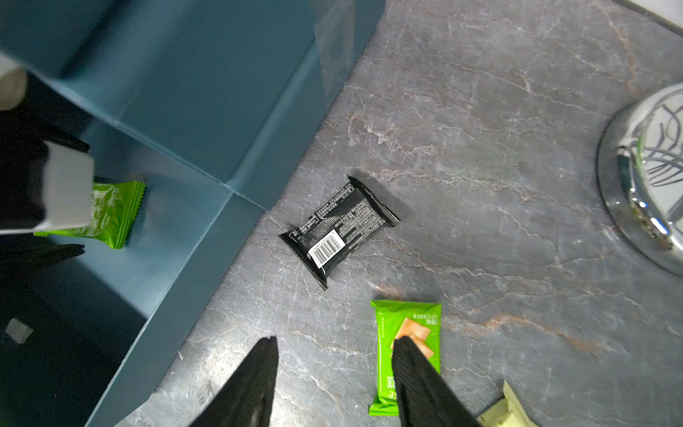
How far would my fingertips travel in a straight line to get to the barcode-side black foil packet at pixel (331, 235)? I need it in inches. Round it. Reply in plain English.
That's about 4 inches.
